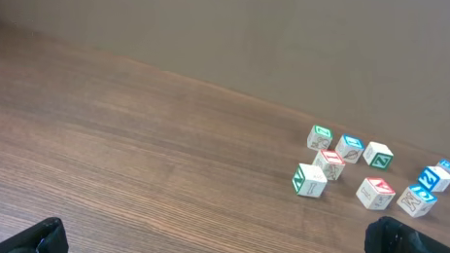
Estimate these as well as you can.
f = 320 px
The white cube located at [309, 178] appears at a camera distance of 38.8 cm.
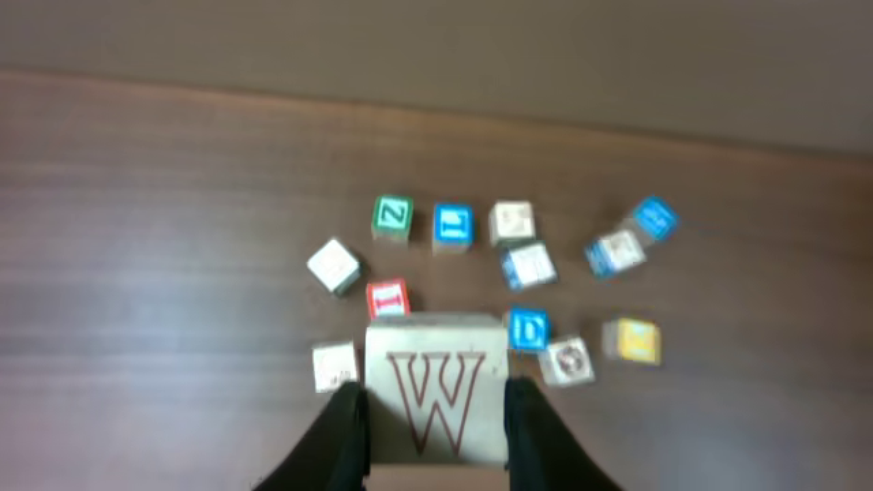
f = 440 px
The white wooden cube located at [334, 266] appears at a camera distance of 35.1 cm.
